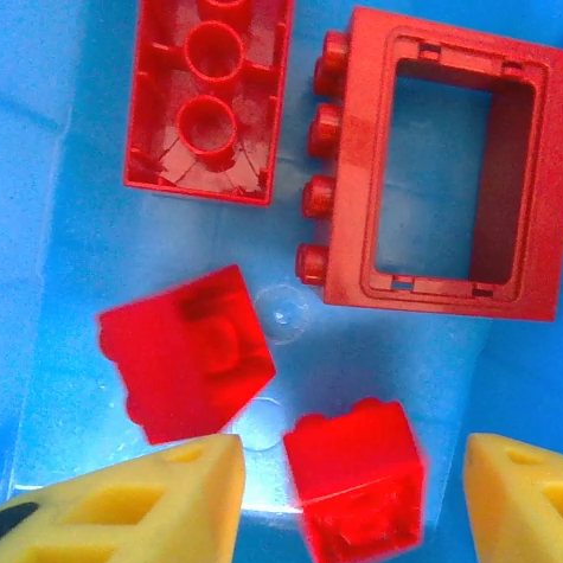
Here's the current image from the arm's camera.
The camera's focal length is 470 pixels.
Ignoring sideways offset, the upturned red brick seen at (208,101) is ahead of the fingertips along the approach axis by 3.8cm.
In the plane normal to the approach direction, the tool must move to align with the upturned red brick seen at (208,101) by 3.2cm to the left and 6.4cm up.
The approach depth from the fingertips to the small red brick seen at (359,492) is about 0.8cm.
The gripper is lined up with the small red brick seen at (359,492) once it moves 0.2cm to the right and 1.8cm down.
